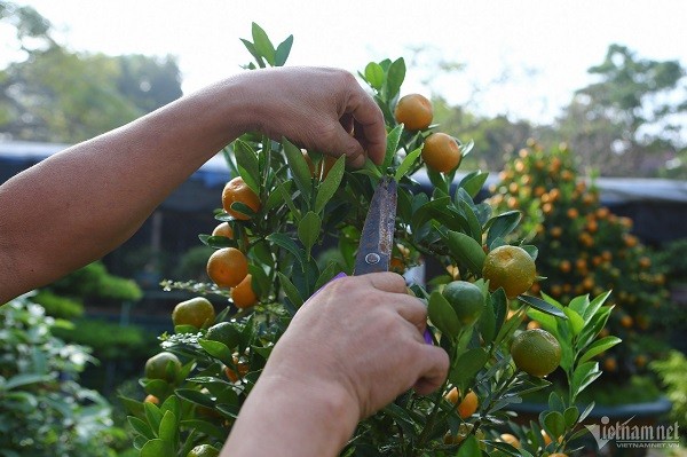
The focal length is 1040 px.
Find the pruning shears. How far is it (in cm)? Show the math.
Location: (378, 230)
Edges: (369, 272), (389, 176)
Apparent span = sqrt((389 - 369)**2 + (272 - 176)**2) = 98 px
Real span ~ 6.4 cm
Depth = focal length * real span / apparent span = 1040 * 6.4 / 98 = 67.9 cm
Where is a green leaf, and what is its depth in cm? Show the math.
Location: (299, 168)
Edges: (285, 139), (308, 206)
Apparent span = sqrt((308 - 285)**2 + (206 - 139)**2) = 71 px
Real span ~ 4.9 cm
Depth = focal length * real span / apparent span = 1040 * 4.9 / 71 = 71.8 cm
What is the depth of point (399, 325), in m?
0.594
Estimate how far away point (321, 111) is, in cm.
71.4
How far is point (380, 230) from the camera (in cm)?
68.4
